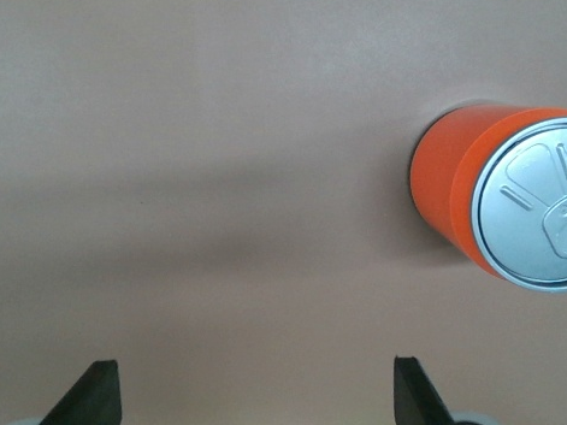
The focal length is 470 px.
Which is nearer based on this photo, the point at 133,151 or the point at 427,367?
the point at 133,151

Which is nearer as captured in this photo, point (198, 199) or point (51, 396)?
point (198, 199)

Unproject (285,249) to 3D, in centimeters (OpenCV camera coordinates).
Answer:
(0.3, 5.1, 64.9)

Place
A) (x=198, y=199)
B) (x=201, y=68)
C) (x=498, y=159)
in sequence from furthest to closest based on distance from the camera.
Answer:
1. (x=198, y=199)
2. (x=201, y=68)
3. (x=498, y=159)

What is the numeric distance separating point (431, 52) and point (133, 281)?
0.51m

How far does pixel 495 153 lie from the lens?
1.362 feet

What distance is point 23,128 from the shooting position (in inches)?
24.31

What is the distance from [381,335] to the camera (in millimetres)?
677

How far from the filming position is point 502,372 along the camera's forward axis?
68.5cm

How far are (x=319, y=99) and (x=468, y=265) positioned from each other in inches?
12.20

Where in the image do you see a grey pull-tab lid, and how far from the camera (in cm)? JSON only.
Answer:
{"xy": [561, 204], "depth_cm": 42.1}

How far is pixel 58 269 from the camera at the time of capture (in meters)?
0.67

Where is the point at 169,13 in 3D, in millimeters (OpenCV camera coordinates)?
(-144, -250, 577)

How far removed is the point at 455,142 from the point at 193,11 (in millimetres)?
356

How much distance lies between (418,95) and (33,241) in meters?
0.56

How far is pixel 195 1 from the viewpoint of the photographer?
572 mm

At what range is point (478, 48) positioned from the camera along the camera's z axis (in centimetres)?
57.7

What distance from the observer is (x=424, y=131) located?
60.4 cm
